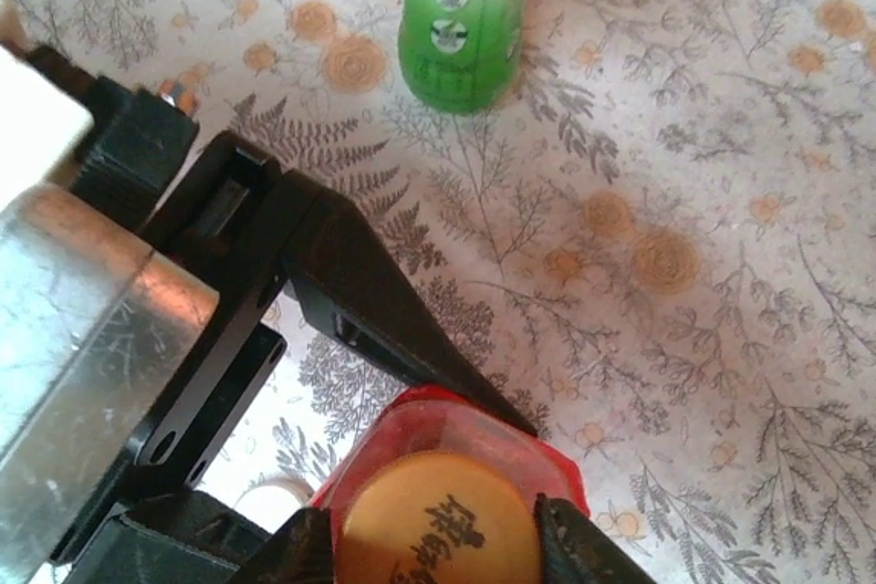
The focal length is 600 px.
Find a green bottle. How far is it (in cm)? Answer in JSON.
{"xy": [463, 3], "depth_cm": 26.6}
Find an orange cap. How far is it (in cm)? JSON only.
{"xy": [439, 543], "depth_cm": 8.8}
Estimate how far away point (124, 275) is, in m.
0.062
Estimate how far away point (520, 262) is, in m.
0.328
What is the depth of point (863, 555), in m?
0.292
